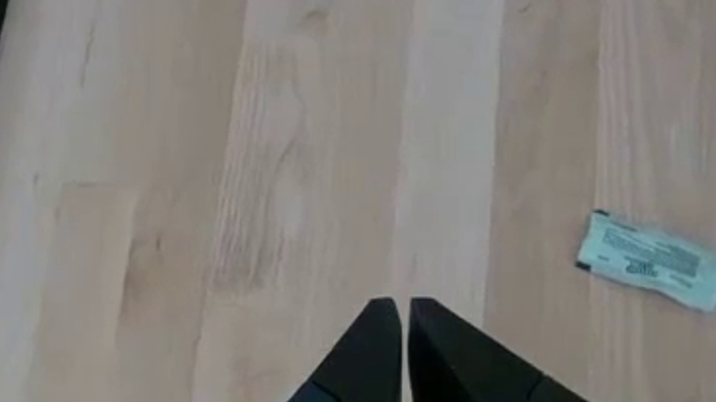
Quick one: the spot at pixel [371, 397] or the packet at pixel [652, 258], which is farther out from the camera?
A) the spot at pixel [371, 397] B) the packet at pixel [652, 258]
B)
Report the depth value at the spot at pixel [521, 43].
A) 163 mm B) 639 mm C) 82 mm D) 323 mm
D)
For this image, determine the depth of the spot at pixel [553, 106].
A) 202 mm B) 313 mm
B)
